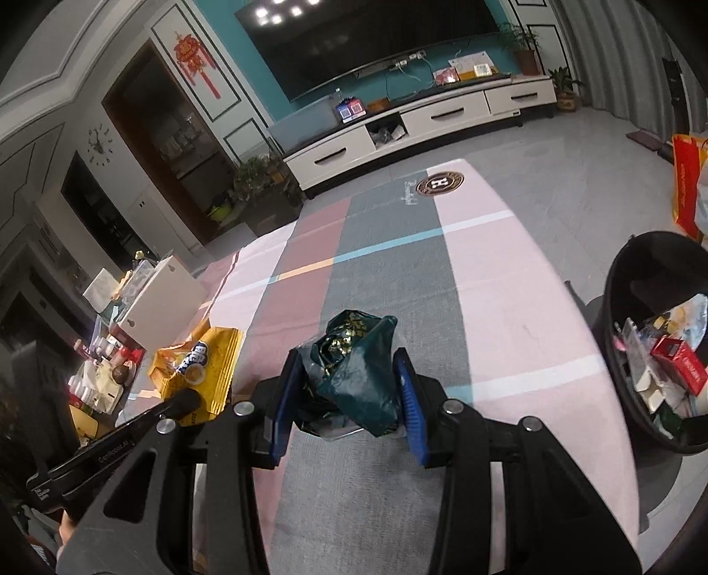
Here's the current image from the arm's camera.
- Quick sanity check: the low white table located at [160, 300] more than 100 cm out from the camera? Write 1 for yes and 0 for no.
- 0
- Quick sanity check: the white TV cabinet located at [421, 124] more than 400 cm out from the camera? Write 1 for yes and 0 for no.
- 0
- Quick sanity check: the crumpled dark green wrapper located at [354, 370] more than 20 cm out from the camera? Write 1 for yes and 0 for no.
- 0
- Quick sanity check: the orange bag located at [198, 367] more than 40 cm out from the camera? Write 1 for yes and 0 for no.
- 0
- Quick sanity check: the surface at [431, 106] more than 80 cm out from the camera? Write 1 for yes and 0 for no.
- 1
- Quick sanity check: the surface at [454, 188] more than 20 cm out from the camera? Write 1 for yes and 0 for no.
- 1
